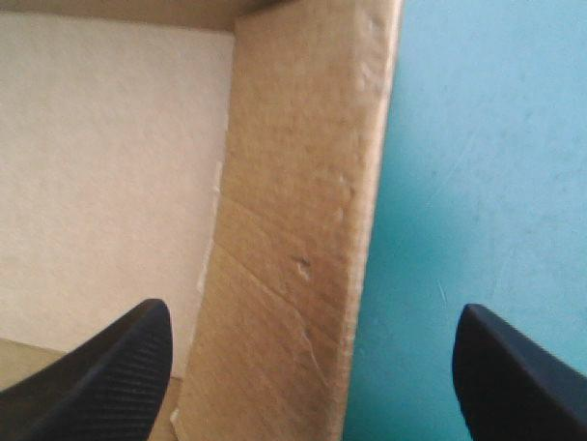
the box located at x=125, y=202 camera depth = 9.6 inches.
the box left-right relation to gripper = Left.
